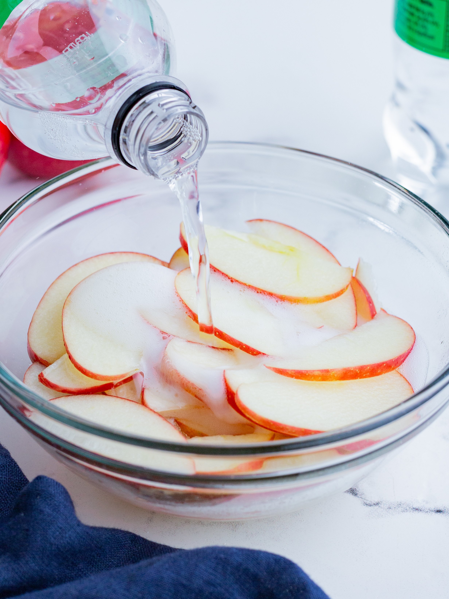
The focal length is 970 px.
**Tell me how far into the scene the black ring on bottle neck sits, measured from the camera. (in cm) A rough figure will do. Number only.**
37

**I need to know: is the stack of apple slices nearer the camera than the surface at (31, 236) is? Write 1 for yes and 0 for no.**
1

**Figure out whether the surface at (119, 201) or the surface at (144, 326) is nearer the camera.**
surface at (144, 326)

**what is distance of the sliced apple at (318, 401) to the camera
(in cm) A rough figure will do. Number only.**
38

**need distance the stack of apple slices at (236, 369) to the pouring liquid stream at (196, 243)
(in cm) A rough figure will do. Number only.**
6

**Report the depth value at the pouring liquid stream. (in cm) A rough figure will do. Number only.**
42

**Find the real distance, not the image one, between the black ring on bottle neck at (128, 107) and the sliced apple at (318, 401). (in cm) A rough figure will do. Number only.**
13

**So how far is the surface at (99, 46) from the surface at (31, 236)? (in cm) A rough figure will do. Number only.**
11

